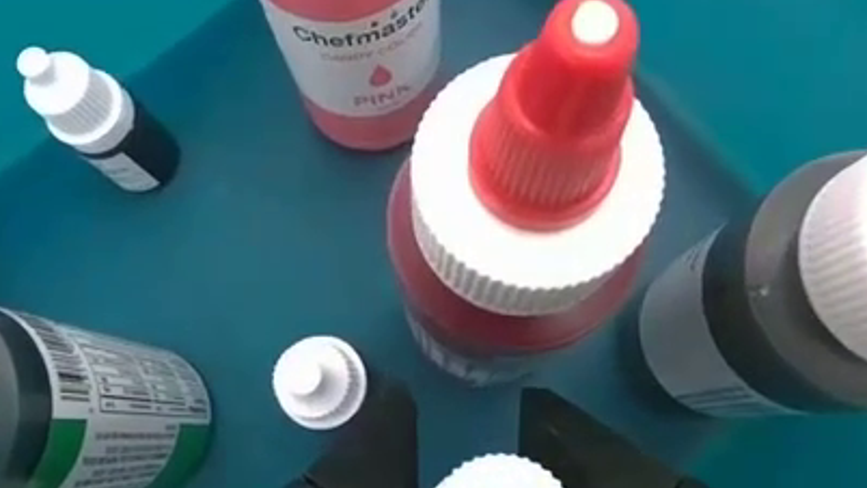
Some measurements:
Operator: From this view, does the small bottle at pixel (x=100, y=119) appear narrower than 3 centimeters?
(A) Yes
(B) No
Robot: A
Operator: To get the small bottle to the horizontal middle of the wrist-camera image, which way does it need to be moved sideways?
(A) left
(B) right
Robot: B
